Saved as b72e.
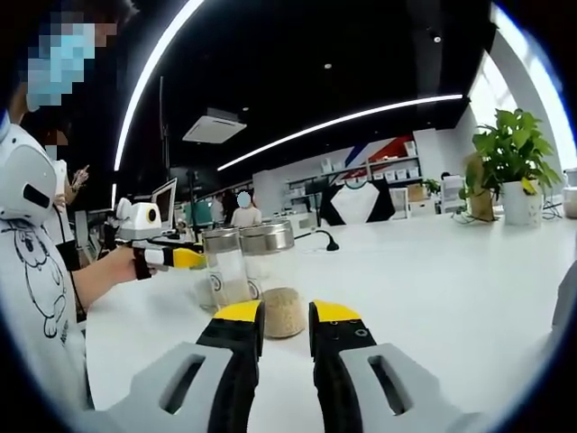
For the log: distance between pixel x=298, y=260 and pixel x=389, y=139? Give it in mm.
5323

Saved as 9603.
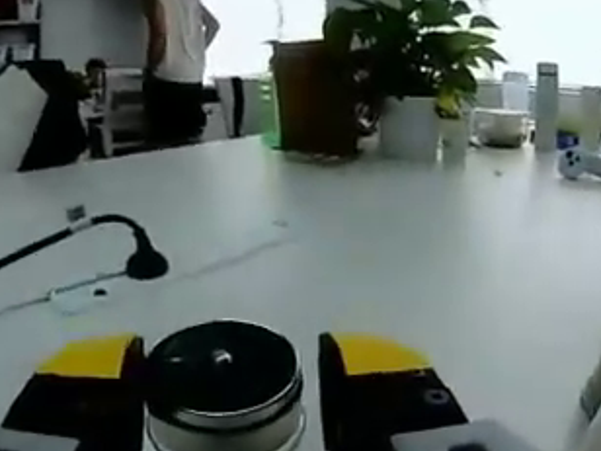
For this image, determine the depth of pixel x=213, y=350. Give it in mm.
110

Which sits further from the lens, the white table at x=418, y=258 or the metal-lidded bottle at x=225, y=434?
white table

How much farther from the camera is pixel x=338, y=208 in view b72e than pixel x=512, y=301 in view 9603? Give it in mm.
899

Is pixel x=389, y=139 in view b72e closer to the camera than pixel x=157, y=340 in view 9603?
nope

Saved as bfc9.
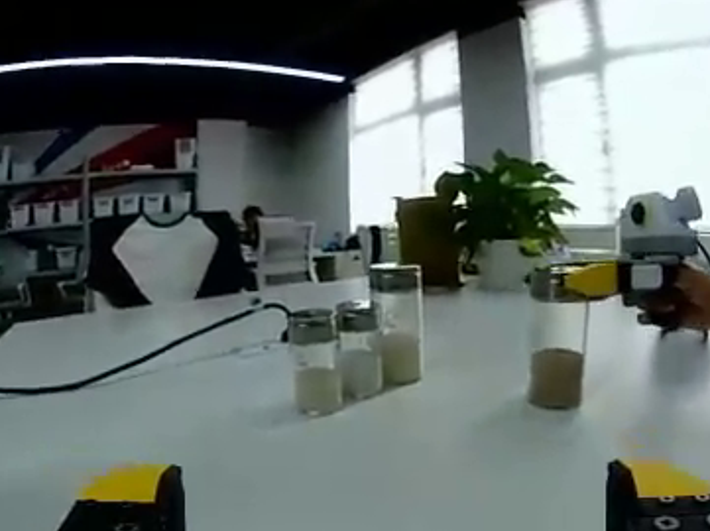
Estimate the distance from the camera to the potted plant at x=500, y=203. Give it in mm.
1010

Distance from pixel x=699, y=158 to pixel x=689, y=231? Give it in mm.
2191

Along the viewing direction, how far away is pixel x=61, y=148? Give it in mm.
4170

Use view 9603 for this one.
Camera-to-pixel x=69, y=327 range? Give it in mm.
256

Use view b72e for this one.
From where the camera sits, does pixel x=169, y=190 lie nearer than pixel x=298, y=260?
nope

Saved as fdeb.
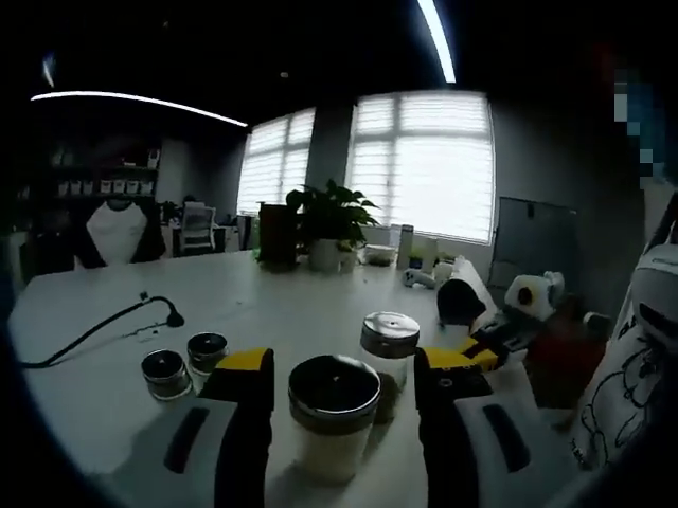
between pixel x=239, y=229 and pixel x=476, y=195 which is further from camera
pixel x=476, y=195

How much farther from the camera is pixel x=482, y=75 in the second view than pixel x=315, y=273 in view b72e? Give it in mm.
1784

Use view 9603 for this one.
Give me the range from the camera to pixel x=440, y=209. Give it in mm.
528

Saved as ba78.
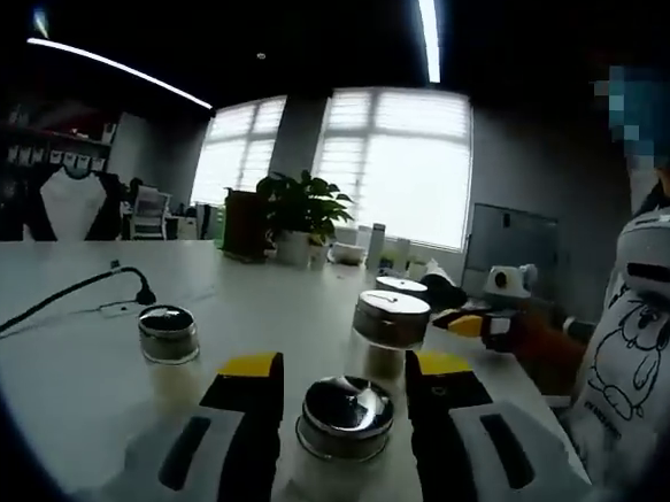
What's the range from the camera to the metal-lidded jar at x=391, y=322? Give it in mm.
147

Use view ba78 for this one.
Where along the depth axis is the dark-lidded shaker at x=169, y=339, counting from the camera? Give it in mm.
119

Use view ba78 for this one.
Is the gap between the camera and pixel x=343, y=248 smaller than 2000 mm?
yep

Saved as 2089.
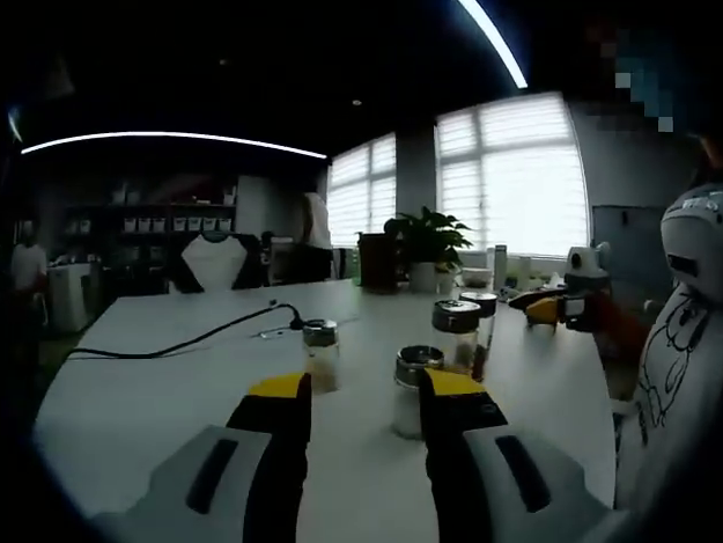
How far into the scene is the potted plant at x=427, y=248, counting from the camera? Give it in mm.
998

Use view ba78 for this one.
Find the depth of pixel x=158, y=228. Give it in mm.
2286

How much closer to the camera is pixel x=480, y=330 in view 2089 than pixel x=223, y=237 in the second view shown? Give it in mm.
155

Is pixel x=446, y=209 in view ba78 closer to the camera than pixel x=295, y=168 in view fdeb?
yep

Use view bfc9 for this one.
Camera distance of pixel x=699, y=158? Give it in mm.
1683

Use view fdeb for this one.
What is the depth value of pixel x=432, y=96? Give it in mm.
2044

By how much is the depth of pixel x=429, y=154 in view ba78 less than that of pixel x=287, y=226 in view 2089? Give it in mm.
3160

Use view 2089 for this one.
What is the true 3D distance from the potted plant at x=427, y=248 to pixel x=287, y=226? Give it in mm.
4953

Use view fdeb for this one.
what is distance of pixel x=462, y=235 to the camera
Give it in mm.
2093

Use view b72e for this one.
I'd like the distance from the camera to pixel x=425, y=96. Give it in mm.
2592

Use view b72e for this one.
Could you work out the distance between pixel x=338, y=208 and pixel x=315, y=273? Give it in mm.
883

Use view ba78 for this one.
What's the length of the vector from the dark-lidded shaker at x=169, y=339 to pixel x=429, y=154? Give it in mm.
2637

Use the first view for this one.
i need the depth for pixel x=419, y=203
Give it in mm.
2250

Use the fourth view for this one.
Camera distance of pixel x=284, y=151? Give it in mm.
3289

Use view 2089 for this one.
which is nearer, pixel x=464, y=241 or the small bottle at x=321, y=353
small bottle at x=321, y=353

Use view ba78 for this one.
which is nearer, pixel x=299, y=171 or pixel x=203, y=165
pixel x=299, y=171

